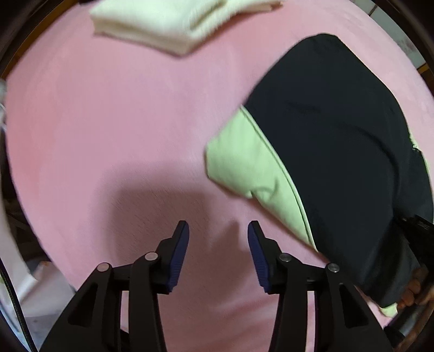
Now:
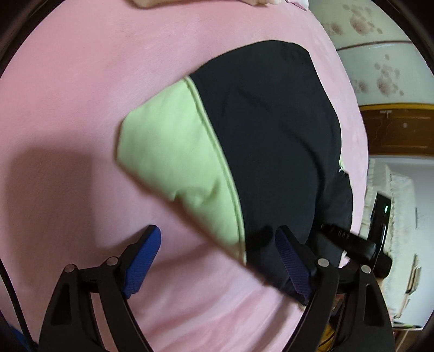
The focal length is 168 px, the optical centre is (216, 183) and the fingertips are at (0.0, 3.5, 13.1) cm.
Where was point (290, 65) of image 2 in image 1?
[327, 57]
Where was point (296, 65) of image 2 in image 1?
[332, 55]
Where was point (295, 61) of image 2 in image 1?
[330, 51]
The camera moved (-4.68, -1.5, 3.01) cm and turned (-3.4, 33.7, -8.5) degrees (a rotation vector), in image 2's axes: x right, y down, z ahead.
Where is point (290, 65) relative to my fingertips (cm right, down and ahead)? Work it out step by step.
In image 1: (327, 57)
Lens distortion: too large to triangulate
Depth by eye ~ 16.0 cm
Right of the camera ~ 9.6 cm
Down from the camera ~ -15.3 cm
From the fingertips = (right, down, depth) - fingertips = (9.6, -15.3, 16.0) - (0.0, 3.5, 13.1) = (9.6, -18.8, 2.9) cm
Would closing now pinch that exact spot? no
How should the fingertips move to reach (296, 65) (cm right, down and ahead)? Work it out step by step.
In image 1: (332, 55)
Lens distortion: too large to triangulate
Depth by eye ~ 16.8 cm
Right of the camera ~ 11.0 cm
Down from the camera ~ -16.4 cm
From the fingertips = (right, down, depth) - fingertips = (11.0, -16.4, 16.8) - (0.0, 3.5, 13.1) = (11.0, -19.9, 3.7) cm
Would closing now pinch that exact spot? no
